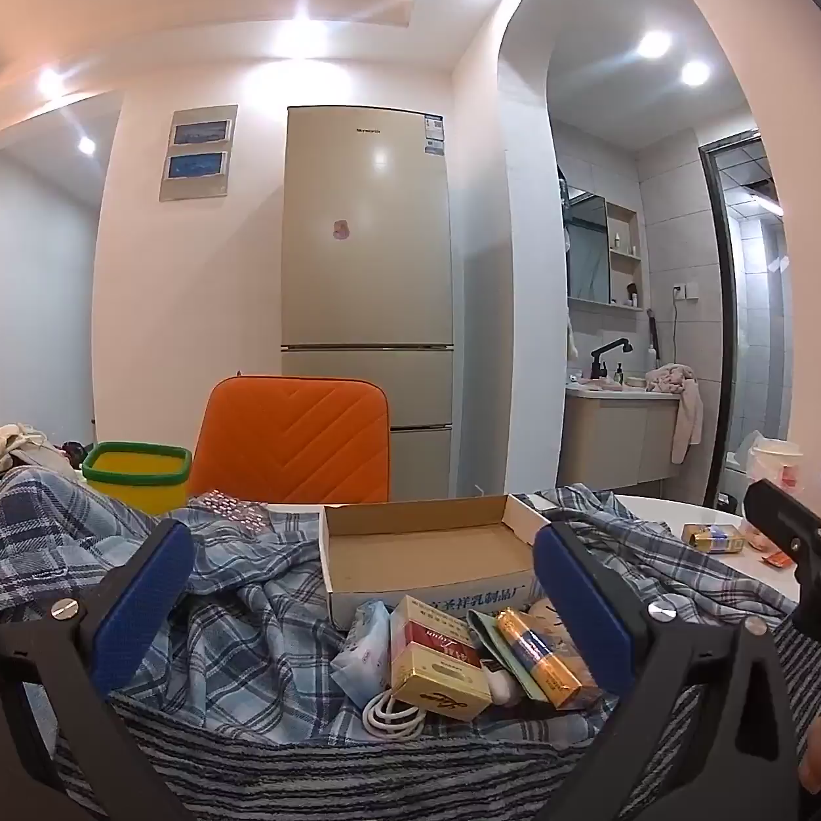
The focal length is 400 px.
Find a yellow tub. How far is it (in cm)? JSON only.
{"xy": [145, 476], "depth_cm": 39.9}
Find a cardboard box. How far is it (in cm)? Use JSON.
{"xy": [436, 671], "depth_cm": 18.2}
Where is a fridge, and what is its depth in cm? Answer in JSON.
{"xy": [367, 289], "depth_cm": 113.8}
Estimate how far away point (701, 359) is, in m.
1.473
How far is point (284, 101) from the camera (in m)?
1.443
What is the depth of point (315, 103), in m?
1.463
